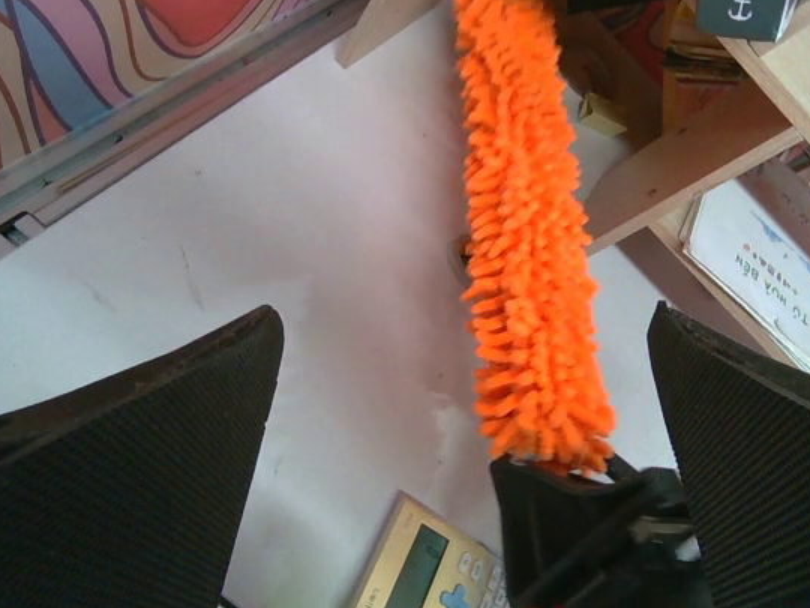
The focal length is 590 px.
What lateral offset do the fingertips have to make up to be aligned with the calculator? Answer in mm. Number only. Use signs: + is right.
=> -25
